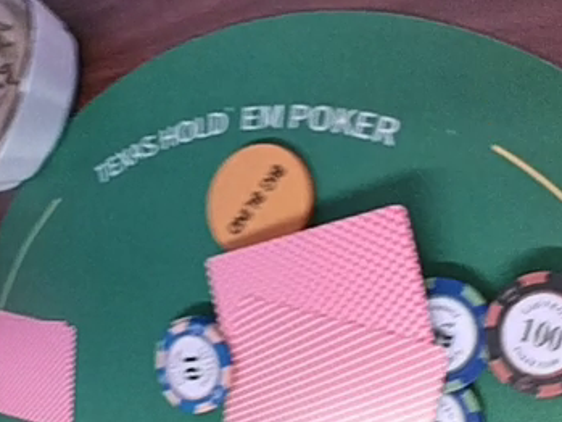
**Question:** Quick check: how far is point (475, 351) from point (293, 153) in cm?
**Answer:** Straight line: 10.6 cm.

**Question:** What's the camera depth reading for point (97, 119) in cm?
**Answer:** 29.3 cm or so.

**Question:** Report the depth value at point (475, 351). I need it in cm.
**Answer:** Its depth is about 17.2 cm.

**Question:** Tell me the distance between the camera and point (335, 279). I need it in cm.
**Answer:** About 19.6 cm.

**Question:** Point (248, 327) and point (105, 279): which is further from the camera?
**Answer:** Point (105, 279), by depth.

**Question:** What's the depth of point (179, 99) in this frame in cm?
**Answer:** Estimated at 26.3 cm.

**Question:** Distance, point (105, 279) to point (179, 99) in cm?
**Answer:** Approximately 10.0 cm.

